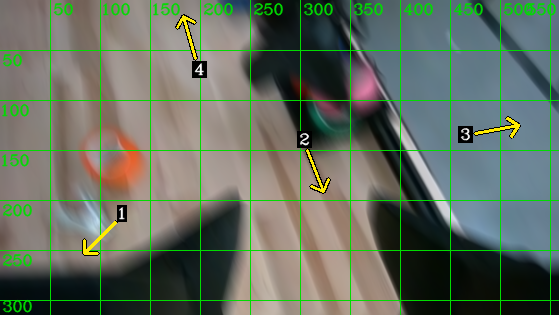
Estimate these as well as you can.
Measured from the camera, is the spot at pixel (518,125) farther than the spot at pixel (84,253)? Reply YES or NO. YES.
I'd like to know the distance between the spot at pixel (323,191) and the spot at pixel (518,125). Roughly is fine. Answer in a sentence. The spot at pixel (323,191) and the spot at pixel (518,125) are 1443 millimeters apart.
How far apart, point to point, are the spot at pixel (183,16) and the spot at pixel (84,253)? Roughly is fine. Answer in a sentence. The Euclidean distance from the spot at pixel (183,16) to the spot at pixel (84,253) measures 377 millimeters.
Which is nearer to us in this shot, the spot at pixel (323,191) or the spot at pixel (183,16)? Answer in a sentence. Between the spot at pixel (323,191) and the spot at pixel (183,16), the lens is nearest to the spot at pixel (323,191).
